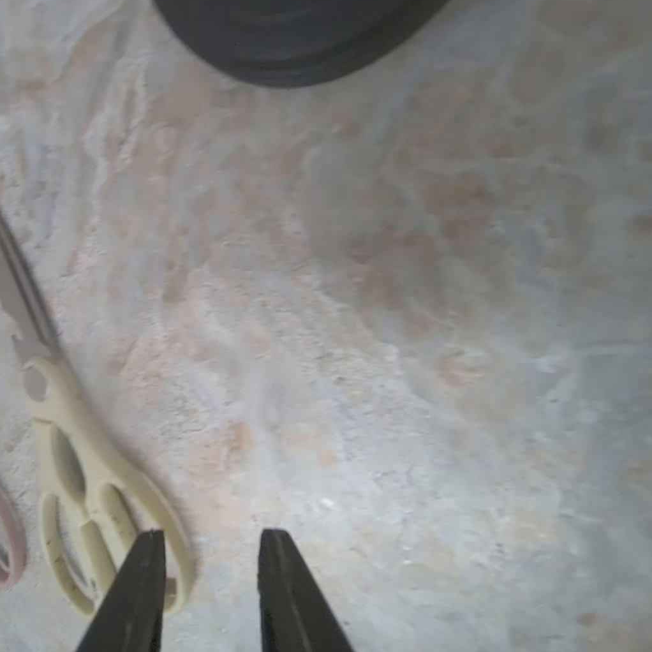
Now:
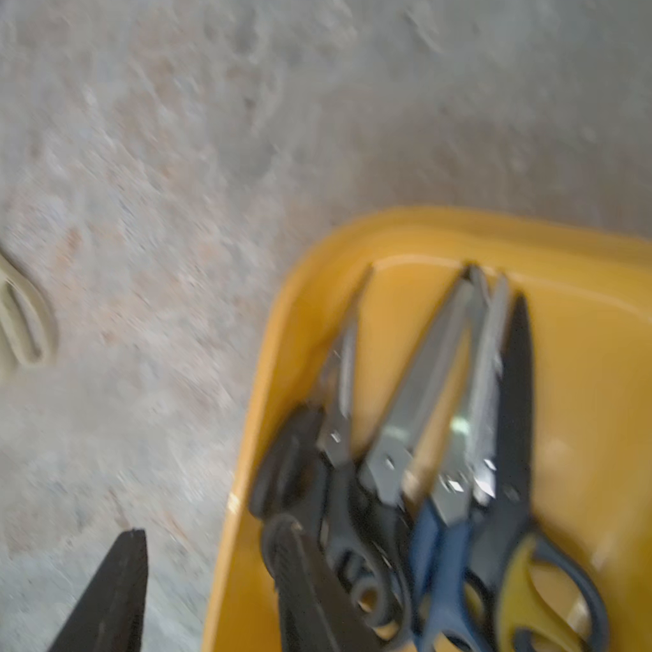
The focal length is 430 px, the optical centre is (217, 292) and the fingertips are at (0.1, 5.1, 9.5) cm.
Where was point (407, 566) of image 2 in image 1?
out of view
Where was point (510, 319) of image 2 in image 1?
out of view
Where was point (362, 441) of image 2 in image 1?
out of view
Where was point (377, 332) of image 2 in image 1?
out of view
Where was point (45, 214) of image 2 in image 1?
[186, 390]
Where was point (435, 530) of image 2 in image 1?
out of view
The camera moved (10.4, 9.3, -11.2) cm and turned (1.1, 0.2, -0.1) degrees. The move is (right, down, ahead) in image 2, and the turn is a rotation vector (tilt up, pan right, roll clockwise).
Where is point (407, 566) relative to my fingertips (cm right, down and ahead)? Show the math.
Match in image 1: out of view, so can't triangulate
Depth ≈ 19.4 cm
Right of the camera ≈ 8.6 cm
Down from the camera ≈ 11.6 cm
Offset = (right, down, depth) - fingertips = (8.6, 11.6, 19.4) - (0.1, 5.1, 9.5) = (8.5, 6.5, 9.9) cm
Would closing now pinch that exact spot? no
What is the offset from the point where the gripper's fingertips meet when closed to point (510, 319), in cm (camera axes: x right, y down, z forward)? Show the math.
Match in image 1: out of view, so can't triangulate
Depth ≈ 17.9 cm
Right of the camera = (x - centre x) * depth / focal length = (510 - 217) * 17.9 / 430 = 12.2 cm
Down from the camera = (y - centre y) * depth / focal length = (319 - 292) * 17.9 / 430 = 1.1 cm
Offset = (right, down, depth) - fingertips = (12.2, 1.1, 17.9) - (0.1, 5.1, 9.5) = (12.1, -4.0, 8.4) cm
Would closing now pinch that exact spot? no
